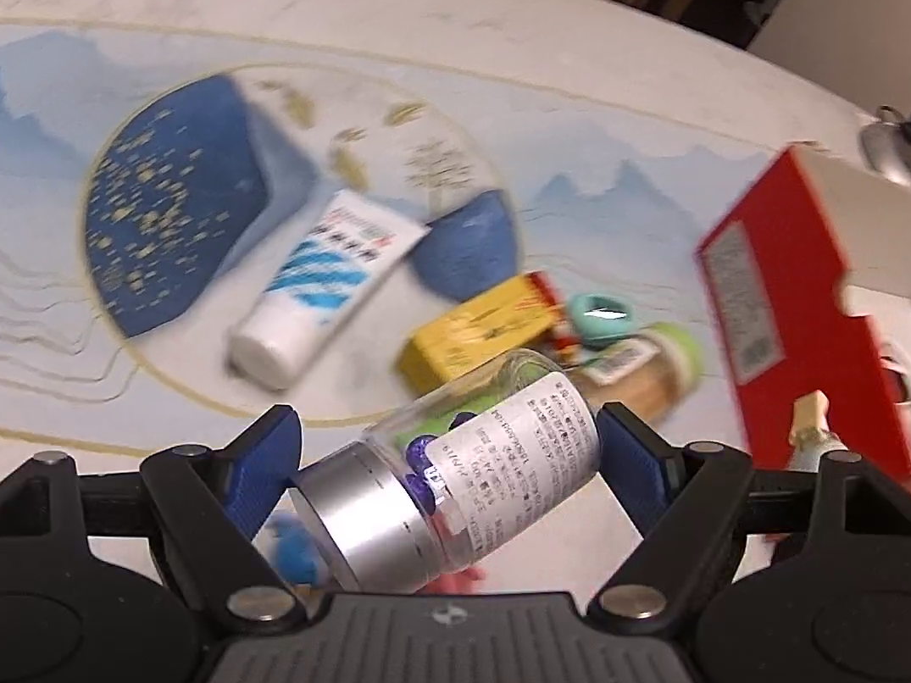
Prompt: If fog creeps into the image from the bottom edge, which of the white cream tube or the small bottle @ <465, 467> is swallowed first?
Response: the small bottle

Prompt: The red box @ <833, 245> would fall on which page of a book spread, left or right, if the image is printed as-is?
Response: right

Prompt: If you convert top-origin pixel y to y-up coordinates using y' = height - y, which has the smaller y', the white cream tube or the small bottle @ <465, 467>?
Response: the small bottle

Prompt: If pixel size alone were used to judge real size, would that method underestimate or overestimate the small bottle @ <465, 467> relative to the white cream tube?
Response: overestimate

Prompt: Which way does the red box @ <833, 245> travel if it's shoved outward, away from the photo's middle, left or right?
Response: right

